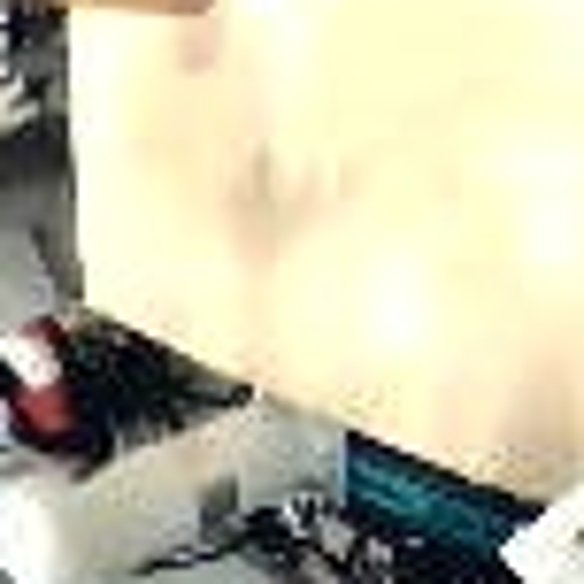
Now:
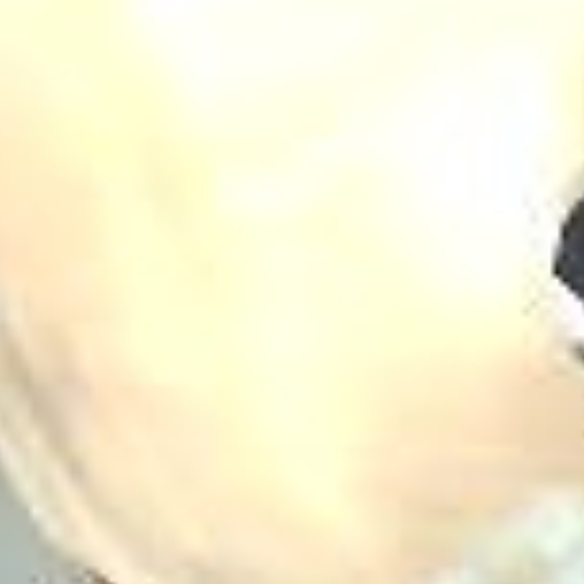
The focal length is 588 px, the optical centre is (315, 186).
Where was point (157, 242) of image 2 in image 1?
[581, 11]
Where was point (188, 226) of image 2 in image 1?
out of view
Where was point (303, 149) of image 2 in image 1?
out of view
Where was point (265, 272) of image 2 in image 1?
out of view
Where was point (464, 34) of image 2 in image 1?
out of view
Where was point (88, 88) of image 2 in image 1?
out of view
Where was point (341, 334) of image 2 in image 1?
out of view
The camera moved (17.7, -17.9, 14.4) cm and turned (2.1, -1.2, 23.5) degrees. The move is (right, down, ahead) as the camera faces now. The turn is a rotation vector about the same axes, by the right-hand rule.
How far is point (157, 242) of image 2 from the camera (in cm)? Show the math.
Same point in image 1: (581, 11)
Lens distortion: too large to triangulate
Estimated depth ≈ 20.6 cm
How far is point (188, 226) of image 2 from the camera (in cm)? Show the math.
Same point in image 1: out of view, so can't triangulate
Estimated depth ≈ 19.0 cm
